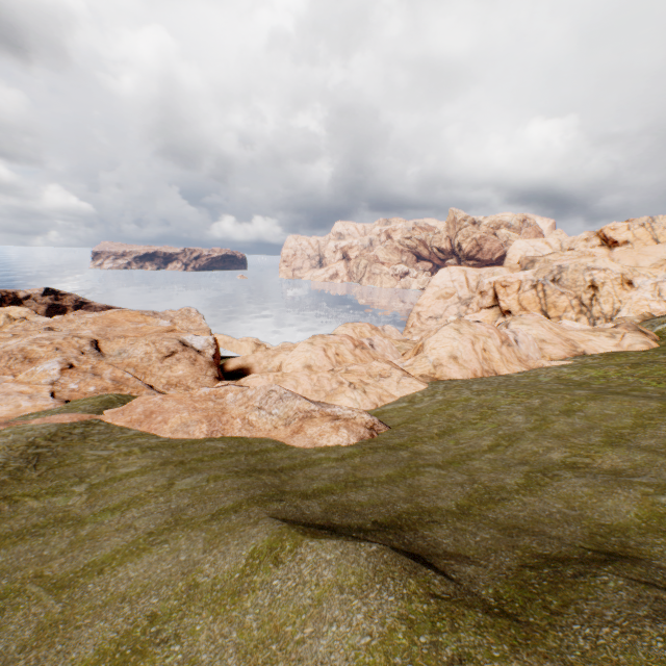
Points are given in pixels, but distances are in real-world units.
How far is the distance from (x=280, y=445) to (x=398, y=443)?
6.04 metres

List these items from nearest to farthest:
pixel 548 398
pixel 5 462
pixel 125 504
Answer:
pixel 125 504 < pixel 5 462 < pixel 548 398

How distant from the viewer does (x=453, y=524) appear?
324 inches

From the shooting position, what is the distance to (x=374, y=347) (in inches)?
1647

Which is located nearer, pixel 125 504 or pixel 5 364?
pixel 125 504

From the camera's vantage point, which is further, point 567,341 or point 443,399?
point 567,341

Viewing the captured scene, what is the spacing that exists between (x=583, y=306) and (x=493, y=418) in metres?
57.5

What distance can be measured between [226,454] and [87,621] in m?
9.48

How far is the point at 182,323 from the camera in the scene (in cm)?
7025

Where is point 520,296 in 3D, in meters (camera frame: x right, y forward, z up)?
(38.78, 68.75, 7.63)

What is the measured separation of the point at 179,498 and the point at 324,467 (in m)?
5.37

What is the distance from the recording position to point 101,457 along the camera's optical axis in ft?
51.5

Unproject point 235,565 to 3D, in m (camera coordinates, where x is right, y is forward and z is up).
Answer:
(-1.85, 6.35, -4.43)

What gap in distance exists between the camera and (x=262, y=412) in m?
20.3

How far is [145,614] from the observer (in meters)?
6.04

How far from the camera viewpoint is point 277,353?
49781 millimetres

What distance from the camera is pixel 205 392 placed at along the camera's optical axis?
23453 millimetres

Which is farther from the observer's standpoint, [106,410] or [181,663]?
[106,410]

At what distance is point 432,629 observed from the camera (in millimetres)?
4324

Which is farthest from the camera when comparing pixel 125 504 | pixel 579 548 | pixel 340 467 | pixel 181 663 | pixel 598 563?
pixel 340 467

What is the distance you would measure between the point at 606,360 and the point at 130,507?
43848 millimetres

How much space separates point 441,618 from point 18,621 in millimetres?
7980

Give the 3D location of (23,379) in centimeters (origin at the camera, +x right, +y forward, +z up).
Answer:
(-2666, 2867, -399)
